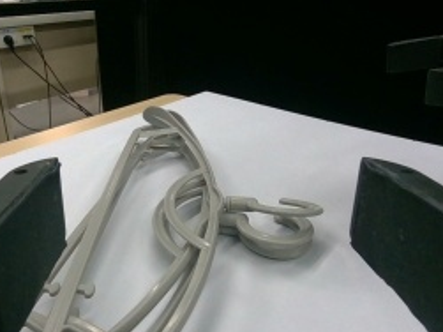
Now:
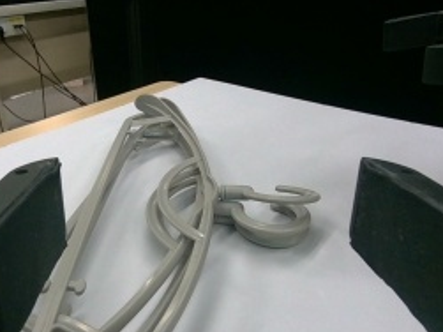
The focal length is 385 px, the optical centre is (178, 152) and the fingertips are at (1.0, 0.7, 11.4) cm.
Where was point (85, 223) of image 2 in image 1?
[94, 230]
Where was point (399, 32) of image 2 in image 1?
[402, 55]
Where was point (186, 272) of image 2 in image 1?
[191, 280]
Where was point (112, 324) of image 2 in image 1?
[119, 327]
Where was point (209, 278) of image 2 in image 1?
[213, 287]
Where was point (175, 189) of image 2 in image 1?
[181, 200]
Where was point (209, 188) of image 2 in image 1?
[214, 198]
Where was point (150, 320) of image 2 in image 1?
[157, 325]
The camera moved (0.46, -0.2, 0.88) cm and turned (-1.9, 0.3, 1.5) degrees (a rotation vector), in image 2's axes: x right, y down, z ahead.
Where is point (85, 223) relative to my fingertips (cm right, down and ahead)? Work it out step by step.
In image 1: (94, 230)
Lens distortion: small
Corrected for the turn = (94, 230) rotated by (1.9, -0.3, -1.5) degrees = (94, 219)
Disparity in x = 94 - 85 = 9 px, too small to triangulate
Depth by eye ~ 31.8 cm
Right of the camera = (x - centre x) * depth / focal length = (85 - 178) * 31.8 / 385 = -7.7 cm
Down from the camera = (y - centre y) * depth / focal length = (223 - 152) * 31.8 / 385 = 5.9 cm
Offset = (right, down, depth) - fingertips = (-7.7, 5.9, 31.8) - (1.0, 0.7, 11.4) = (-8.7, 5.2, 20.4) cm
Is that point where the fingertips would close? no
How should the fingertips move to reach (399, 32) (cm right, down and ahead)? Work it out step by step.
In image 1: (402, 55)
Lens distortion: small
Corrected for the turn = (402, 55) rotated by (1.9, -0.3, -1.5) degrees = (399, 36)
Disparity in y = 36 - 32 = 4 px, too small to triangulate
Depth by eye ~ 29.8 cm
Right of the camera ~ 17.3 cm
Down from the camera ~ -9.3 cm
Offset = (right, down, depth) - fingertips = (17.3, -9.3, 29.8) - (1.0, 0.7, 11.4) = (16.3, -10.0, 18.4) cm
Is that point where the fingertips would close? no
